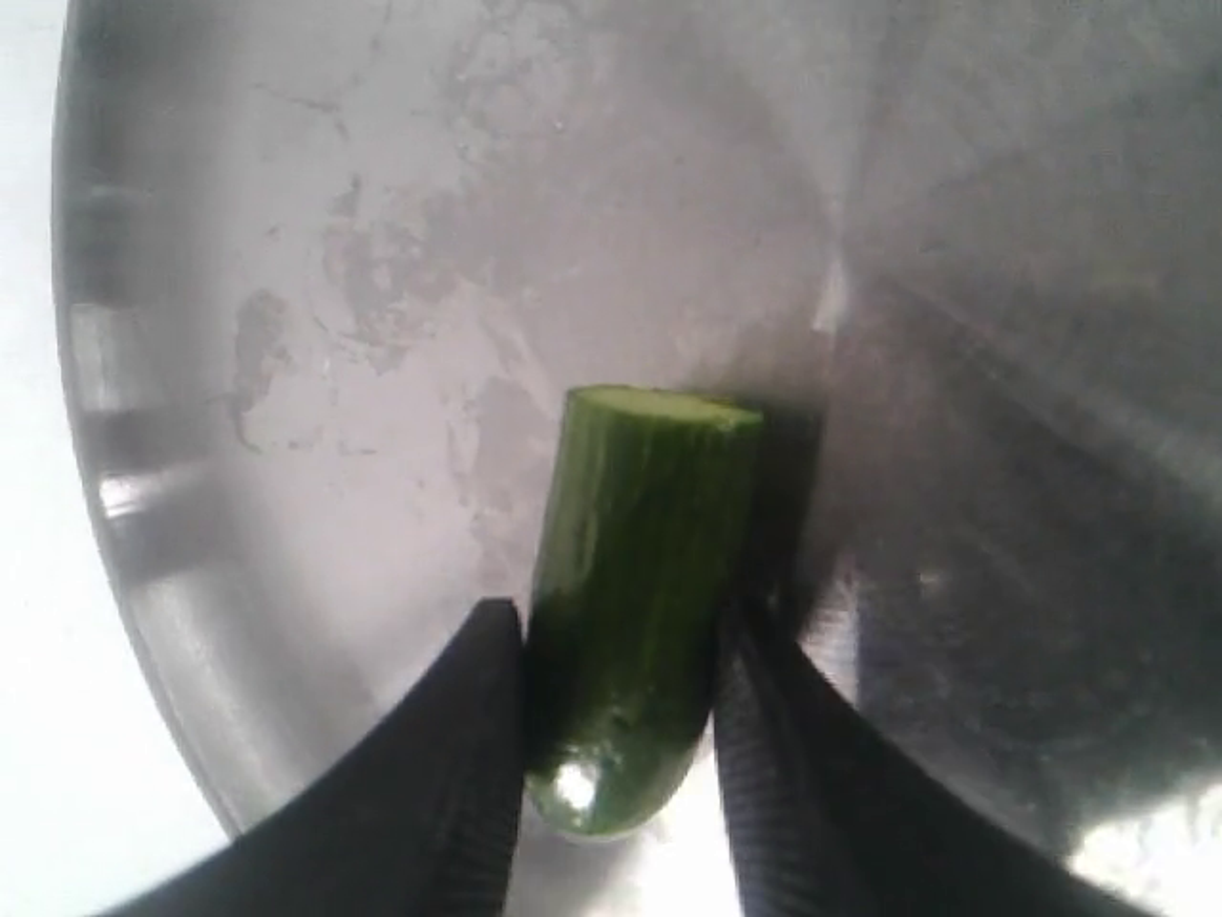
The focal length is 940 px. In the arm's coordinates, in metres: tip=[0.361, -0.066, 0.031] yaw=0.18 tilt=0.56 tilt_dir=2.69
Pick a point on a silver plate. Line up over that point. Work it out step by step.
Silver plate: pixel (346, 287)
Going straight down, the gripper lands at: (621, 666)
Offset right in the picture ≈ -0.055 m
Offset up in the picture ≈ 0.051 m
Picture right, in the arm's axes = (cos(yaw), sin(yaw)) = (cos(0.18), sin(0.18)) = (0.984, 0.179)
Picture up, in the arm's axes = (-sin(yaw), cos(yaw)) = (-0.179, 0.984)
Move = offset right × picture right + offset up × picture up = -0.055 × (0.984, 0.179) + 0.051 × (-0.179, 0.984) = (-0.063, 0.040) m
New position = tip + move = (0.361, -0.066) + (-0.063, 0.040) = (0.298, -0.026) m
Length of the move = √((-0.063)² + 0.040²) = 0.075 m
Already lined up (within 0.02 m)? 0.075 ≥ 0.02, so no
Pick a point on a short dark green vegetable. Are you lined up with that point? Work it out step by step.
Short dark green vegetable: pixel (640, 602)
Going straight down, the gripper lands at: (621, 666)
Offset right in the picture ≈ 0.007 m
Offset up in the picture ≈ 0.011 m
Picture right, in the arm's axes = (cos(yaw), sin(yaw)) = (cos(0.18), sin(0.18)) = (0.984, 0.179)
Picture up, in the arm's axes = (-sin(yaw), cos(yaw)) = (-0.179, 0.984)
Move = offset right × picture right + offset up × picture up = 0.007 × (0.984, 0.179) + 0.011 × (-0.179, 0.984) = (0.005, 0.012) m
New position = tip + move = (0.361, -0.066) + (0.005, 0.012) = (0.366, -0.054) m
Length of the move = √(0.005² + 0.012²) = 0.013 m
Lined up (within 0.02 m)? 0.013 < 0.02, so yes
